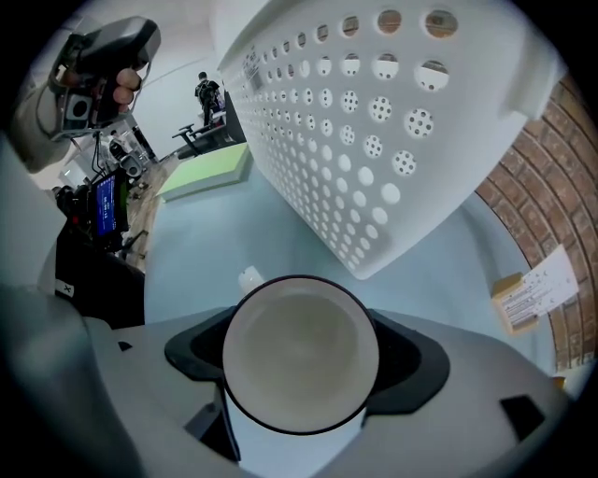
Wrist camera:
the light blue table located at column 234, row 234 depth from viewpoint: 17.8 centimeters
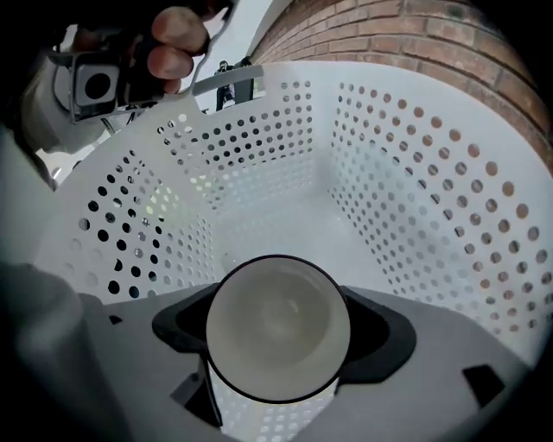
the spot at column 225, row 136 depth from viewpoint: 13.9 centimeters
